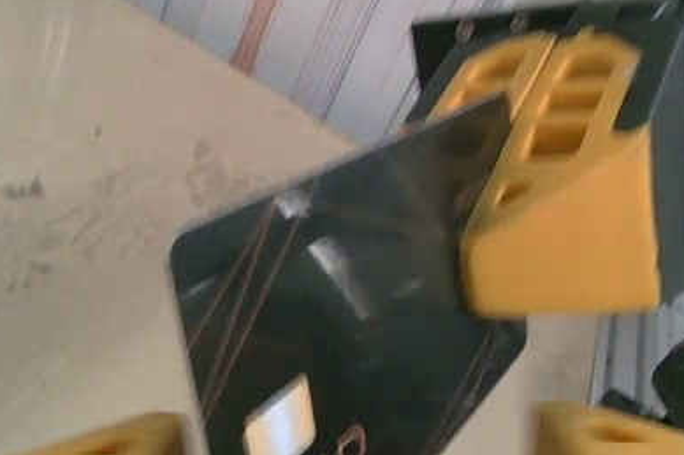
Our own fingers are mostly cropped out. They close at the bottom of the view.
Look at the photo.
gripper move toward the dark credit card @ (322, 383) (inches; positive means right and up and forward)	[-0.2, +0.4, +0.0]
